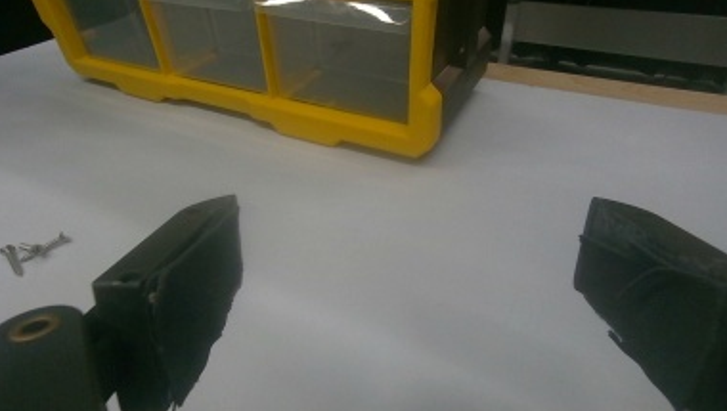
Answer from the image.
Going by depth from the camera, is the surface at (582, 364) the nearer one relative to the surface at (423, 163)?
yep
Depth reading at the surface at (410, 79)?
about 25.5 cm
How far is the surface at (35, 148) to the surface at (418, 117)?
about 30.5 cm
Straight-line distance, the surface at (423, 163) to the surface at (582, 364)?
about 15.9 cm
Compute the depth of the surface at (67, 4) in camera coordinates.
about 38.3 cm
